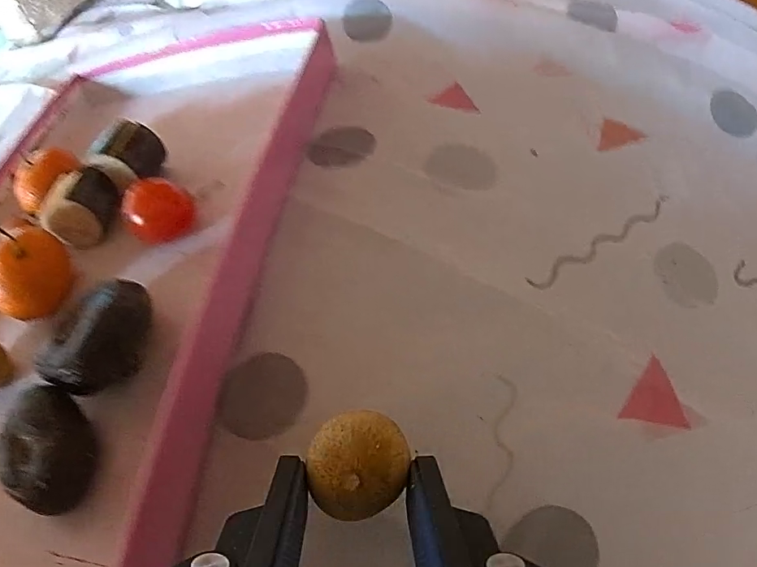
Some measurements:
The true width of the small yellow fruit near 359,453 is 24 mm.
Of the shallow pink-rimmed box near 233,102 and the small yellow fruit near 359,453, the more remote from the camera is the shallow pink-rimmed box.
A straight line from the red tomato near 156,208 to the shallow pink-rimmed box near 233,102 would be 103 mm long.
